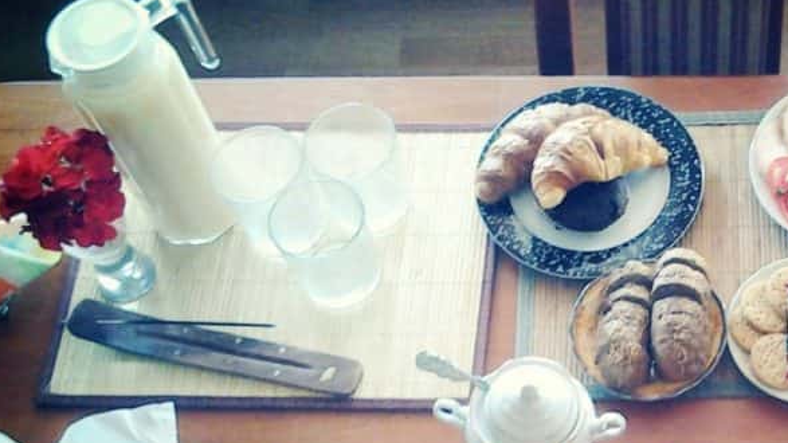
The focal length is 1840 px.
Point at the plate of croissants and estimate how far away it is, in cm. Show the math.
Location: (588, 180)
Edges: (478, 196), (701, 164)
Size in pixels = sqrt((701 - 478)^2 + (196 - 164)^2) = 225 px
Physical size: about 19.7 cm
Distance = focal length * physical size / size in pixels = 1840 * 19.7 / 225 = 161.1 cm
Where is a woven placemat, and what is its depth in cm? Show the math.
Location: (267, 294)
Edges: (46, 375), (493, 254)
Size in pixels = sqrt((493 - 46)^2 + (375 - 254)^2) = 463 px
Physical size: about 40.8 cm
Distance = focal length * physical size / size in pixels = 1840 * 40.8 / 463 = 162.1 cm
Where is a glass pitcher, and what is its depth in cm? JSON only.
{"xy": [145, 102], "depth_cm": 154.0}
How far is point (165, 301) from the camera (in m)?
1.64
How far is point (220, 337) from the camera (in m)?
1.61
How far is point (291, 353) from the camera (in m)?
1.59
